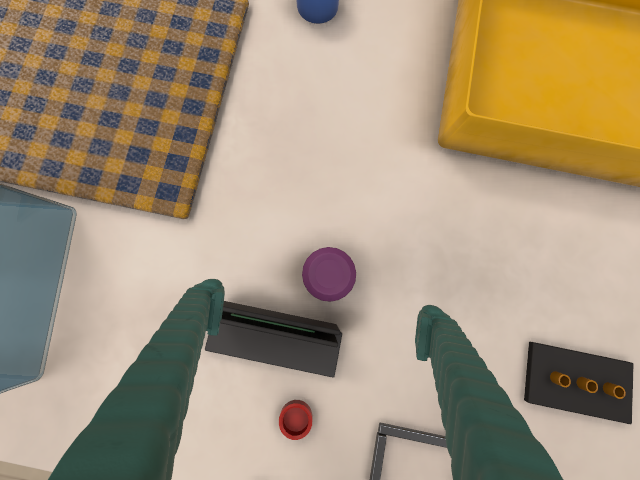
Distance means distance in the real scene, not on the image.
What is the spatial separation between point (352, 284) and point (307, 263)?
0.207 feet

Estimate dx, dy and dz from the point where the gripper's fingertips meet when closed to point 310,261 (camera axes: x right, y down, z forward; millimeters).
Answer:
(-12, -49, 74)

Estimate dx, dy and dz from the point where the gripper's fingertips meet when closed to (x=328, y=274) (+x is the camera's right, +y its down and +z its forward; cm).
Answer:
(1.1, -3.2, 7.3)

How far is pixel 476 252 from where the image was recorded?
16.83 inches

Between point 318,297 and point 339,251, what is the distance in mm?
64

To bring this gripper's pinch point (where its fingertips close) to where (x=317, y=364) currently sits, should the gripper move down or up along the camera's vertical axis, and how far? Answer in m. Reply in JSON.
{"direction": "down", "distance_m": 0.092}

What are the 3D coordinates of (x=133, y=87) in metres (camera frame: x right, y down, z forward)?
(-0.284, -0.232, 0.442)

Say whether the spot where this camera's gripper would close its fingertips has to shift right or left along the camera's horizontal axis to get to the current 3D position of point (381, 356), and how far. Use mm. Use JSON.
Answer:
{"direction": "right", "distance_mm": 86}

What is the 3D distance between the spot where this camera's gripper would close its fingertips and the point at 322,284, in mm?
74

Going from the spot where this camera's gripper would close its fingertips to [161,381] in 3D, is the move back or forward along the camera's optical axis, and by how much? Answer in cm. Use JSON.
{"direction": "back", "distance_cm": 19.1}

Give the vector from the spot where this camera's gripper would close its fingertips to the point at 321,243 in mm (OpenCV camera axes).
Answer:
(2, -71, 132)

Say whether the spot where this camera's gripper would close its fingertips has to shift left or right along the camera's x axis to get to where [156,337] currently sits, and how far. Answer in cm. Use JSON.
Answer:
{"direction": "left", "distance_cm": 7.9}

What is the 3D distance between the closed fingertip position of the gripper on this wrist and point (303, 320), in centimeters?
7.7

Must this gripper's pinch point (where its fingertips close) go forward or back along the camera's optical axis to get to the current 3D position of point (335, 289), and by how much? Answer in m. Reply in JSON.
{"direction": "forward", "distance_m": 0.069}

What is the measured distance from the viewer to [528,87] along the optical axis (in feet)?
1.536

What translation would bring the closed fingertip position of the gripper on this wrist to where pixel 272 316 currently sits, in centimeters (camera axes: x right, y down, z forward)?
(-5.6, 1.5, 5.0)

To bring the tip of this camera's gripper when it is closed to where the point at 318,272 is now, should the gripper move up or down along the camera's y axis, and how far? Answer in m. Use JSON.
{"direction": "up", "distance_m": 0.035}

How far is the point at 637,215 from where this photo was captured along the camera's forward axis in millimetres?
441

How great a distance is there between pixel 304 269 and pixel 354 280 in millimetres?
65

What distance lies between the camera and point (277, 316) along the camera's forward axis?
351 millimetres
